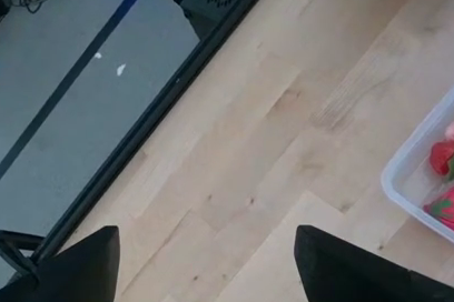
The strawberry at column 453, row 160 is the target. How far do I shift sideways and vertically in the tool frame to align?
0.237 m right / 0.036 m down
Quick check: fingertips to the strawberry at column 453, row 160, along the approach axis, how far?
about 0.213 m
